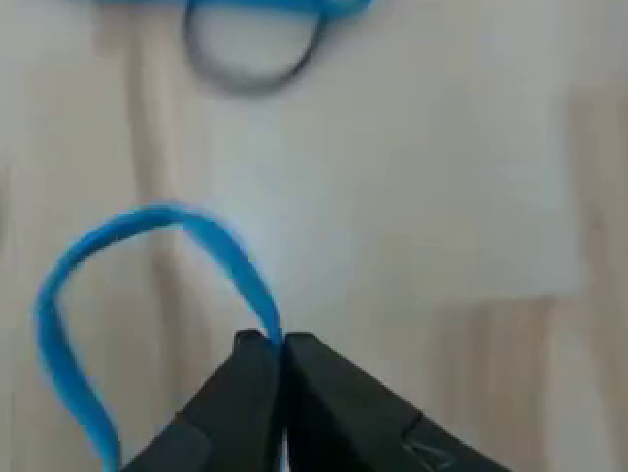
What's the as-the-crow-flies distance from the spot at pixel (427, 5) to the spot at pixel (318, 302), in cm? 7.8
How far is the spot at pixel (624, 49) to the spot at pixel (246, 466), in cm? 16.1
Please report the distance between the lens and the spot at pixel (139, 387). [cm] 13.4
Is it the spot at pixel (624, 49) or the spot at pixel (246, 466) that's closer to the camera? spot at pixel (246, 466)
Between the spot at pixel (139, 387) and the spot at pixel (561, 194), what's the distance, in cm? 11.0
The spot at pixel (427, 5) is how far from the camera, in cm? 16.6
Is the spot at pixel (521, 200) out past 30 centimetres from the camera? no
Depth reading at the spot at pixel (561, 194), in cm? 16.9
